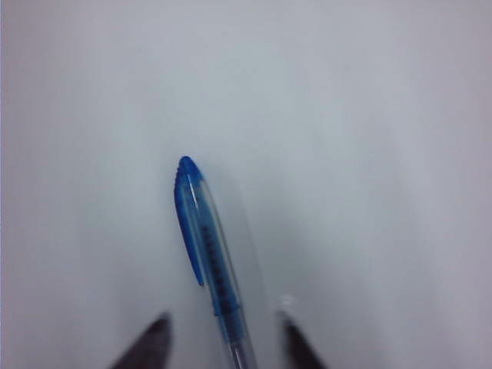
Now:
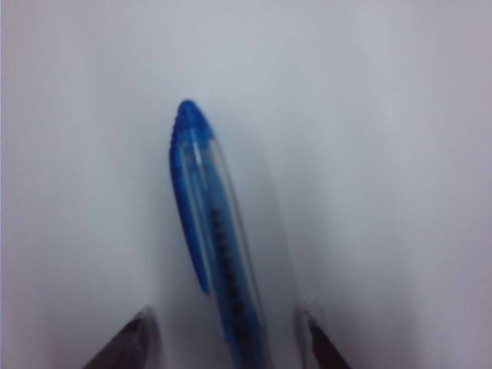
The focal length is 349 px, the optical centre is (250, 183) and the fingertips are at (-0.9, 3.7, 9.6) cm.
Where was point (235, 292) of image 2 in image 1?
[220, 281]
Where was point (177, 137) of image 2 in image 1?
[179, 180]
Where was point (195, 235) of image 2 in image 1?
[192, 245]
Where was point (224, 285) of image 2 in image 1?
[212, 276]
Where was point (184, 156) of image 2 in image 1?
[184, 193]
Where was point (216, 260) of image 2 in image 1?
[207, 261]
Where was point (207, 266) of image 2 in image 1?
[201, 265]
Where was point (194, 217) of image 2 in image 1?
[191, 233]
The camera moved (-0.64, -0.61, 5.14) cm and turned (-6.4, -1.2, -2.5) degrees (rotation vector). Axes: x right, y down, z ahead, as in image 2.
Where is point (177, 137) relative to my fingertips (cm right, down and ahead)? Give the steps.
Match in image 1: (179, 180)
Lens distortion: small
With the camera's turn undone = (179, 180) rotated by (6.4, 1.2, 2.5) degrees = (187, 138)
Parallax in x = 187 - 177 = 10 px
Pixels from centre = 187 - 250 = -63 px
Depth = (focal length × move right - pixels from centre × move ahead) / parallax = (349 × (-0.64) - (-63) × 5.14) / 10 = (-223.36 - (-323.82)) / 10 = 100.46 / 10 = 10.0 cm
Right of the camera = (x - centre x) × depth / focal length = (177 - 250) × 10.0 / 349 = -2.1 cm
Down from the camera = (y - centre y) × depth / focal length = (137 - 183) × 10.0 / 349 = -1.3 cm
Offset = (right, down, depth) - fingertips = (-2.1, -1.3, 10.0) - (-0.9, 3.7, 9.6) = (-1.2, -5.0, 0.4) cm
Would closing now pinch that exact spot? no
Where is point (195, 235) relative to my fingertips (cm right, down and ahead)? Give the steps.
Match in image 1: (192, 245)
Lens distortion: small
With the camera's turn undone = (192, 245) rotated by (6.4, 1.2, 2.5) degrees = (198, 203)
Parallax in y = 203 - 235 = -32 px
Pixels from centre = 203 - 183 = 20 px
Depth = (focal length × move down - pixels from centre × move ahead) / parallax = (349 × (-0.61) - 20 × 5.14) / (-32) = (-212.89 - 102.8) / (-32) = -315.69 / (-32) = 9.9 cm
Right of the camera = (x - centre x) × depth / focal length = (195 - 250) × 9.9 / 349 = -1.6 cm
Down from the camera = (y - centre y) × depth / focal length = (235 - 183) × 9.9 / 349 = 1.5 cm
Offset = (right, down, depth) - fingertips = (-1.6, 1.5, 9.9) - (-0.9, 3.7, 9.6) = (-0.7, -2.2, 0.3) cm
Would closing now pinch that exact spot? maybe
